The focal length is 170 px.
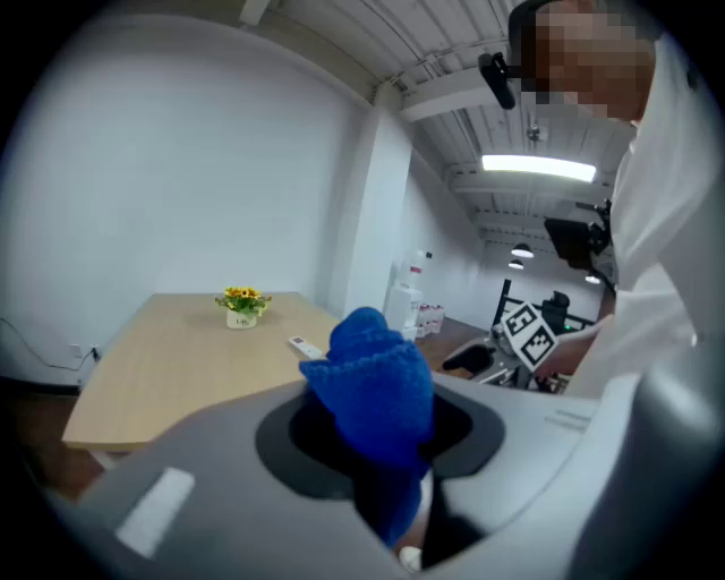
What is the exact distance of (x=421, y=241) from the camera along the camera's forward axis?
2338 millimetres

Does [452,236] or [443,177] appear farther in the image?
[452,236]

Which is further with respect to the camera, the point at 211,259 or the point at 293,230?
the point at 293,230

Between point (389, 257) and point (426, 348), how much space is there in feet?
4.79

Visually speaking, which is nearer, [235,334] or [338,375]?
[338,375]

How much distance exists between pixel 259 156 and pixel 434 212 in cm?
238.7

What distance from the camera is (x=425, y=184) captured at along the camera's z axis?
7.087 ft

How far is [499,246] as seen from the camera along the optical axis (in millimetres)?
3708

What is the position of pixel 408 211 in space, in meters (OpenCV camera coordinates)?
(0.542, -0.939, 2.017)

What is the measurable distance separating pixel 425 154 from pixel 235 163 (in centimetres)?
221.3

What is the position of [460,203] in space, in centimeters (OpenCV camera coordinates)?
(186.8, -162.1, 291.6)

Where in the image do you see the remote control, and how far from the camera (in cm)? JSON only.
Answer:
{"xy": [303, 347], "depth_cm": 57.1}

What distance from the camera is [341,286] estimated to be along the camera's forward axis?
133.4cm

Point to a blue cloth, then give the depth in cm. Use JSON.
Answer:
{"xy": [372, 380], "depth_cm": 6.7}

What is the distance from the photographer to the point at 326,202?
4.154ft

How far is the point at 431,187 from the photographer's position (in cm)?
227.0

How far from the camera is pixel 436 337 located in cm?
272.5

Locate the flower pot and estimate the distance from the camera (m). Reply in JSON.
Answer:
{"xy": [241, 306], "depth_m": 0.556}

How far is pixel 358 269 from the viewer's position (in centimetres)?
134.5

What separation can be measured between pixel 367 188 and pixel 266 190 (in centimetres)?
73.6
